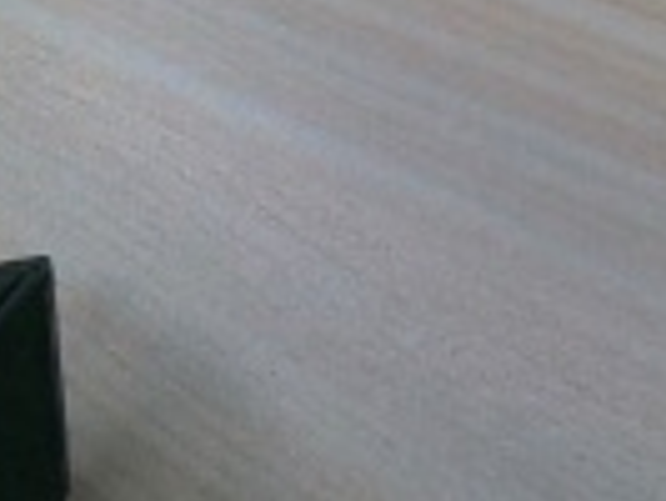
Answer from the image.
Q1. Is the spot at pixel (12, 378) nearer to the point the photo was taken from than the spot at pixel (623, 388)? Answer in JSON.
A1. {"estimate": true}

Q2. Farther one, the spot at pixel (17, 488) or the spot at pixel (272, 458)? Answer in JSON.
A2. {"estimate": "spot at pixel (272, 458)"}

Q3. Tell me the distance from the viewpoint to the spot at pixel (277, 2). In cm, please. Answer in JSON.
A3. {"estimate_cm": 12.8}

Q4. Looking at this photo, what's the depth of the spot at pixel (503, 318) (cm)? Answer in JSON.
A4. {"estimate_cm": 10.7}

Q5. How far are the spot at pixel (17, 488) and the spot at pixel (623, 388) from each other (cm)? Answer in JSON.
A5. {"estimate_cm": 5.6}

